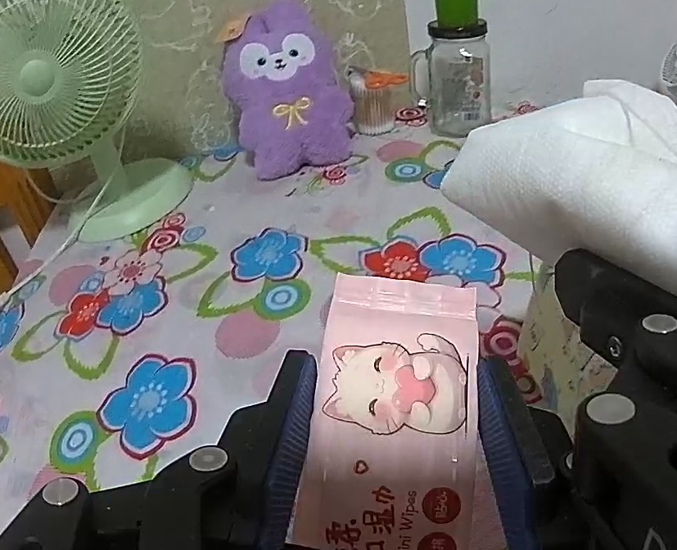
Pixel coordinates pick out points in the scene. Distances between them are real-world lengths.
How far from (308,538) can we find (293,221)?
0.42 metres

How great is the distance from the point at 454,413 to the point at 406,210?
0.38m

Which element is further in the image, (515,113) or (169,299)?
(515,113)

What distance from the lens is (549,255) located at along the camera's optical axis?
12.0 cm

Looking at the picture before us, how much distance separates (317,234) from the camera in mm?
478

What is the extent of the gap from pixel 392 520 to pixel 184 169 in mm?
585

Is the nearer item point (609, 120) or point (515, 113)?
point (609, 120)

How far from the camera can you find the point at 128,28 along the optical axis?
0.41 m

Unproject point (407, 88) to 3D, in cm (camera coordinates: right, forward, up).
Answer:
(9.4, 67.3, 26.2)

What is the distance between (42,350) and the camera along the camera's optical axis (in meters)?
0.41

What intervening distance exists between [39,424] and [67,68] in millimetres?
309

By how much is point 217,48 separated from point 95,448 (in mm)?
514

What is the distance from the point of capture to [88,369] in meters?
0.38

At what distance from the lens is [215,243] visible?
494 millimetres

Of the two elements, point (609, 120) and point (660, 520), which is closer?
point (660, 520)

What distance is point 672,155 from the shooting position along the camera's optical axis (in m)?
0.11

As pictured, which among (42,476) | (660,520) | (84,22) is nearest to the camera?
(660,520)

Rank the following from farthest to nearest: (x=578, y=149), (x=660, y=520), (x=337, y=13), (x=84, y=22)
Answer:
1. (x=337, y=13)
2. (x=84, y=22)
3. (x=578, y=149)
4. (x=660, y=520)

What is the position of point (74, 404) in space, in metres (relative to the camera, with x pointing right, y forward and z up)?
(-0.212, 0.354, -0.105)

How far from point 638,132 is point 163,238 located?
1.613 ft

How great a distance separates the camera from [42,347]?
41.2cm

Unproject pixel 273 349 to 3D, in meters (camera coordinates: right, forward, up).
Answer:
(-0.048, 0.372, -0.055)

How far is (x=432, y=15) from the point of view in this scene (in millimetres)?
626
